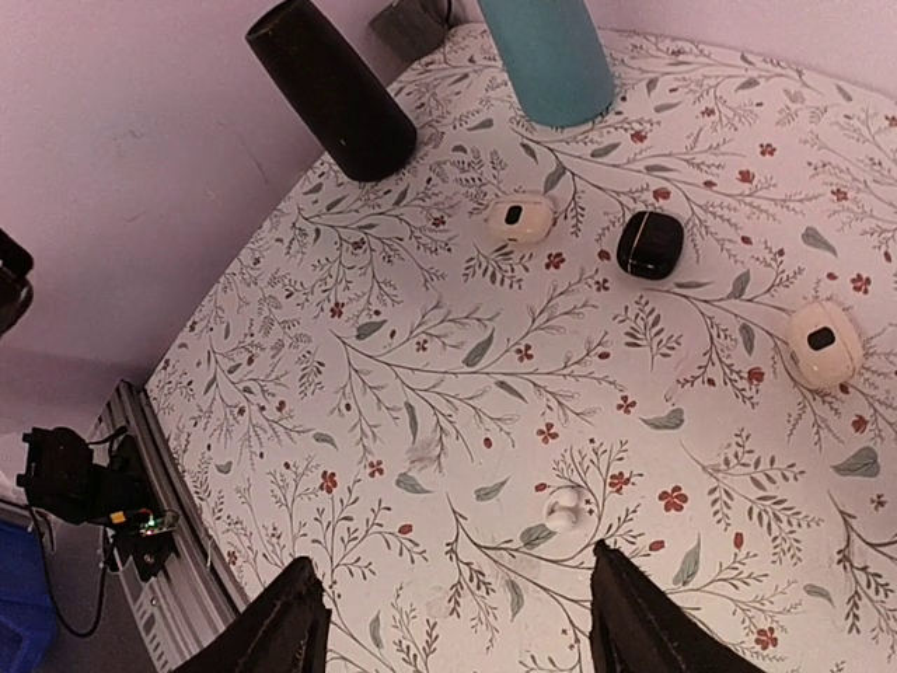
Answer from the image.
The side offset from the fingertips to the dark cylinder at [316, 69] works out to thirteen centimetres left.
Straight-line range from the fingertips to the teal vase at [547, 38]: thirty-nine centimetres.
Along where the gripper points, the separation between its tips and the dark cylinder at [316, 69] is forty centimetres.
